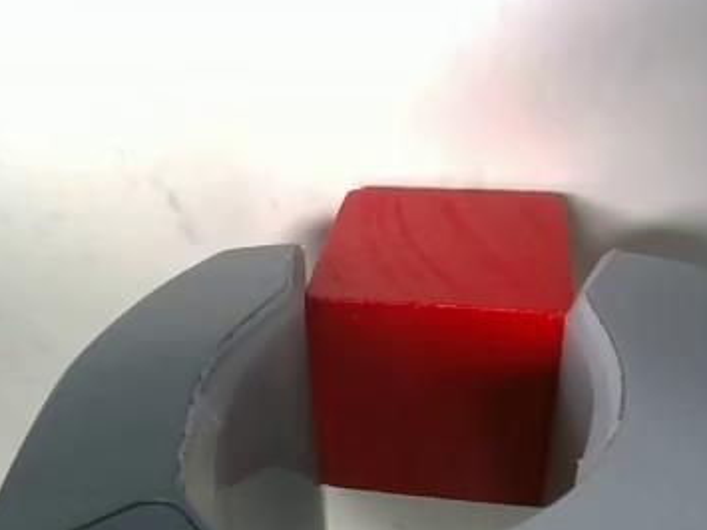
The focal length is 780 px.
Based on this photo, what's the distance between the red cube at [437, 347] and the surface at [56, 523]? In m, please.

0.060 metres

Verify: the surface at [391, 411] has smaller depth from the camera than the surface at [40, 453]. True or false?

false

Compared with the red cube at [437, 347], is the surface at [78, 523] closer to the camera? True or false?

true

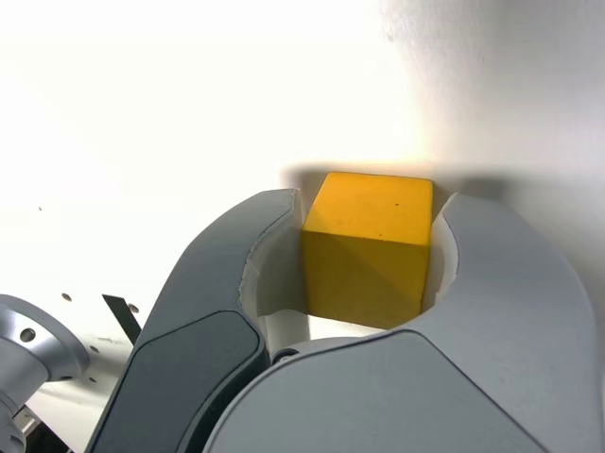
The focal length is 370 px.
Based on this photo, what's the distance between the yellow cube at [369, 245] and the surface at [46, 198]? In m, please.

0.201 metres

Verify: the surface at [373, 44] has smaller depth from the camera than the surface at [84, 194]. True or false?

true

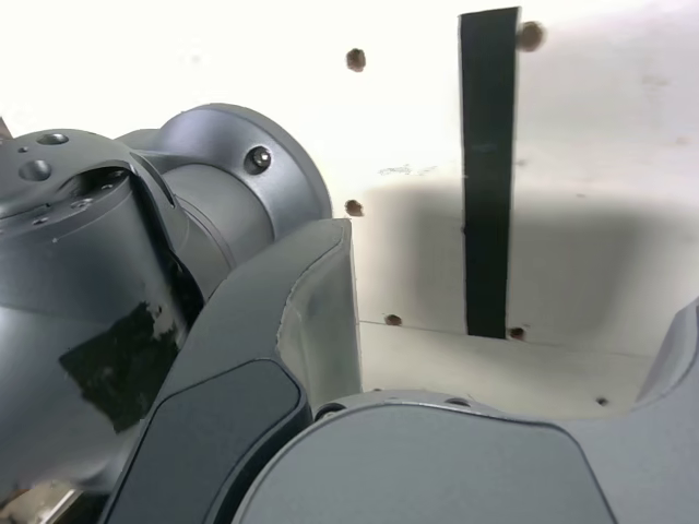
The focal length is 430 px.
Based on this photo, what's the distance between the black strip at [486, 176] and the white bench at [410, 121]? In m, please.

0.039 metres

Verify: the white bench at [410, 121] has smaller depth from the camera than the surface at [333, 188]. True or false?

true

